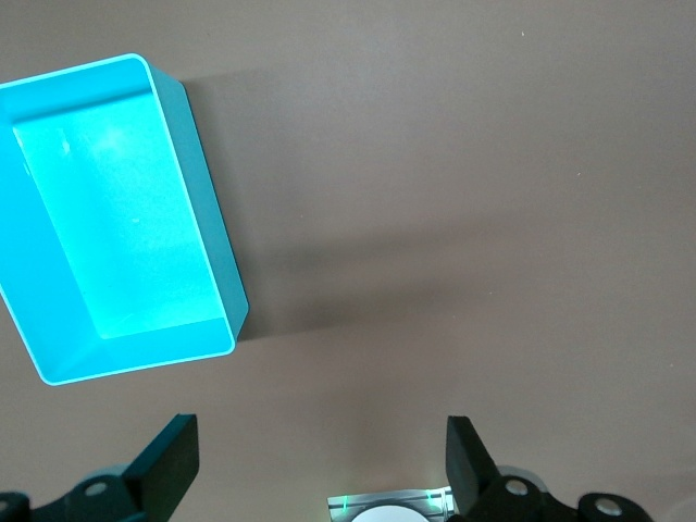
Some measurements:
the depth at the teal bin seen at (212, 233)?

about 48.6 centimetres

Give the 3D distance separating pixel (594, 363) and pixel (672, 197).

about 24.1 centimetres

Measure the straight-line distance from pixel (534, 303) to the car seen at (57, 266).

I don't see the car anywhere in the frame.

